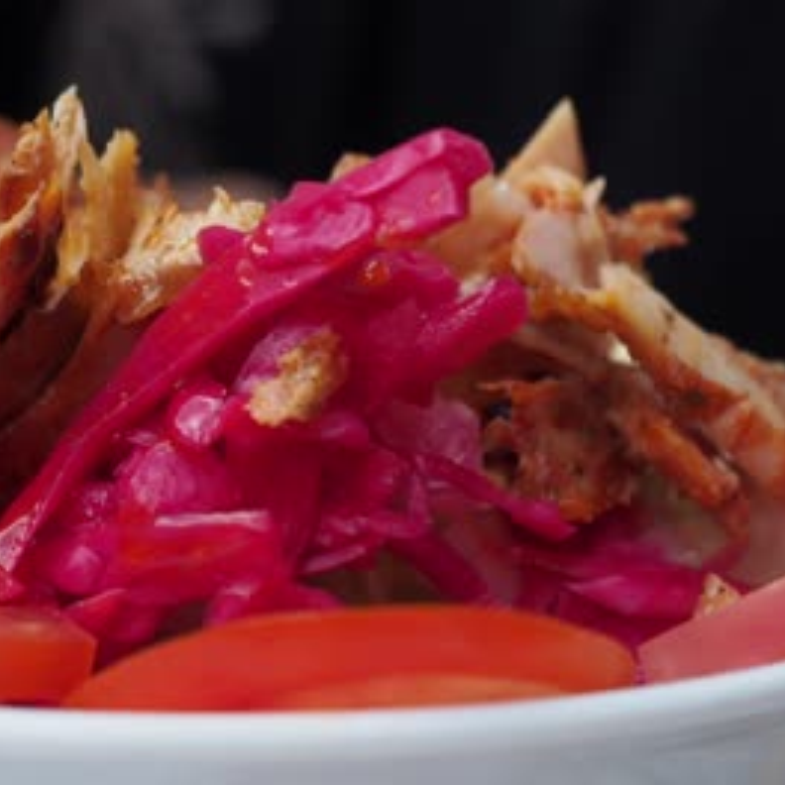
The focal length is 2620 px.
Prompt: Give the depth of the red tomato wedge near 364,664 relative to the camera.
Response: 0.287 metres

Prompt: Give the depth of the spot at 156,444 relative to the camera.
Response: 0.326 metres

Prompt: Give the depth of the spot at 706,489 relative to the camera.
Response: 0.355 metres

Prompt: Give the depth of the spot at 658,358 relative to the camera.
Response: 0.356 metres

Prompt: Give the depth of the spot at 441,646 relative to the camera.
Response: 0.288 metres

